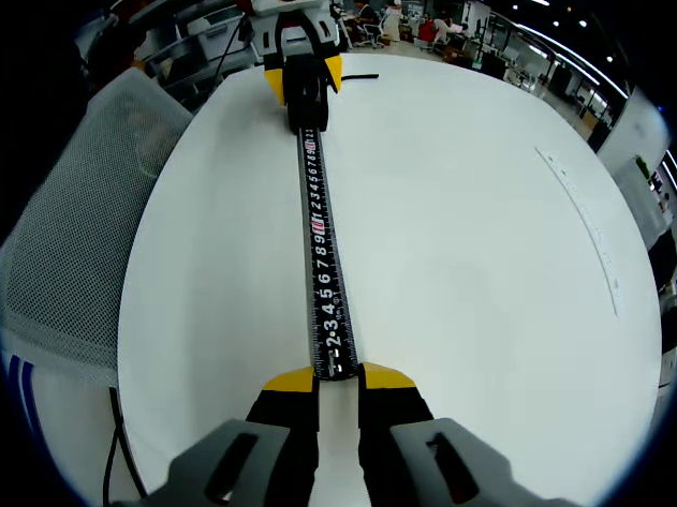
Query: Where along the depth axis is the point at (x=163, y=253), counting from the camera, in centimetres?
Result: 16.4 centimetres.
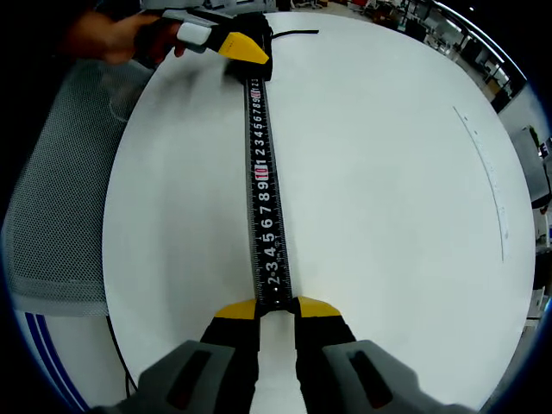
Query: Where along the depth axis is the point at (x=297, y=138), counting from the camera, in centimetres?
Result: 15.5 centimetres.
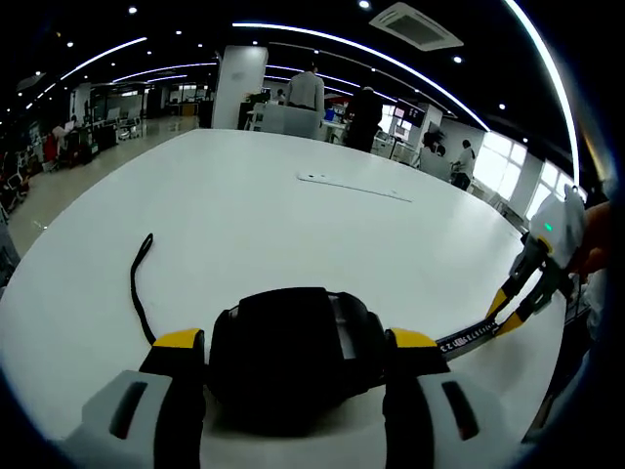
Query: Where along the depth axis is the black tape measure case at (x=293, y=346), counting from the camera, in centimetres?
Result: 6.1 centimetres.
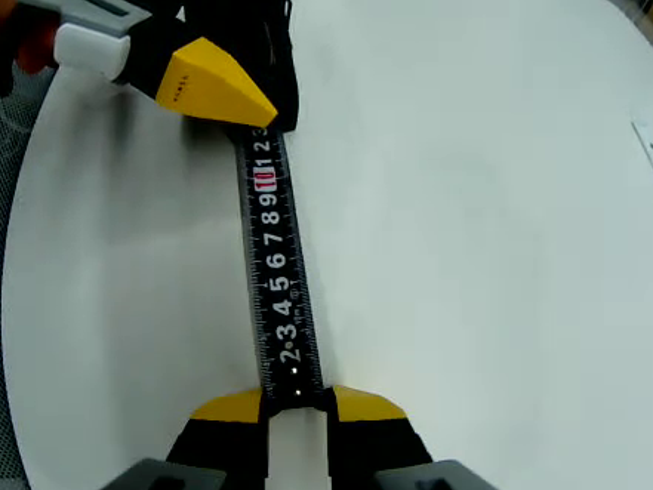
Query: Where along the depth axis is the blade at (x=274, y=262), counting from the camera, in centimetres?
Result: 12.3 centimetres.
